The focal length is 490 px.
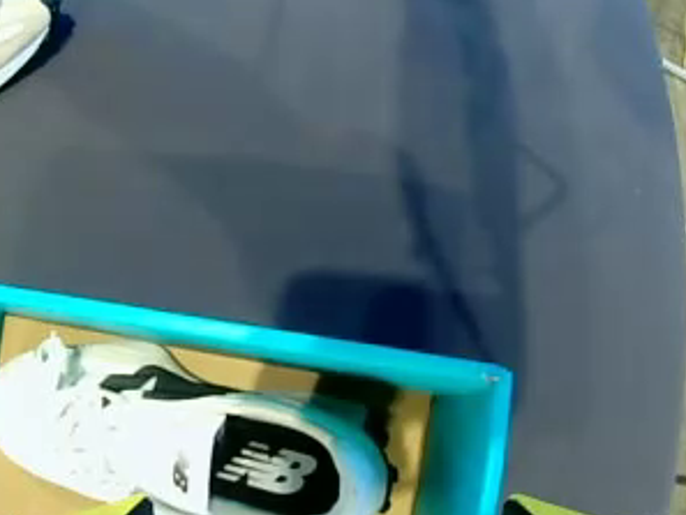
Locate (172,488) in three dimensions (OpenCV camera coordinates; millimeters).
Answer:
(-89, 117, 220)

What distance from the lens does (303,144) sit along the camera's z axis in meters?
0.39

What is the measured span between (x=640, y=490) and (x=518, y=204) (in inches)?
10.45

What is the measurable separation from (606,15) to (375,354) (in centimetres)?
49.4

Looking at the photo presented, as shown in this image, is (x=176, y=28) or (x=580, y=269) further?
(x=176, y=28)

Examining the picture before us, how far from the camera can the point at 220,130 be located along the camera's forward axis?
39.2 cm

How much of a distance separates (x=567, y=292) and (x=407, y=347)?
14.0 cm

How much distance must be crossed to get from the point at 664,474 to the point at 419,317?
26.3 centimetres

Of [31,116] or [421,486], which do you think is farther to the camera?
[31,116]

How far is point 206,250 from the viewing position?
364 millimetres

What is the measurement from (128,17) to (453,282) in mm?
413

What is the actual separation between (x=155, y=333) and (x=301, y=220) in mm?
162

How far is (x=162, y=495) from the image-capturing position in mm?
222

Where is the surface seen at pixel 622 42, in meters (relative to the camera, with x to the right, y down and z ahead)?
(0.305, -0.247, 0.439)

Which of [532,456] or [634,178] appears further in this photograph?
[634,178]

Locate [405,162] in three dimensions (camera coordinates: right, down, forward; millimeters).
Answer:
(50, -77, 387)

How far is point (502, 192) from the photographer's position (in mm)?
383

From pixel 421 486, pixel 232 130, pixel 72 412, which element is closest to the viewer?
pixel 72 412

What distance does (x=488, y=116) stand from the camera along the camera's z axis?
402mm

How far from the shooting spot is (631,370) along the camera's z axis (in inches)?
13.69

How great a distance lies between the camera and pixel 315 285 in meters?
0.36

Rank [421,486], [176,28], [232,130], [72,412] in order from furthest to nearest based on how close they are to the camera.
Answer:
1. [176,28]
2. [232,130]
3. [421,486]
4. [72,412]

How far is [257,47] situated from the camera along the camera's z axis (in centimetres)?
41.6
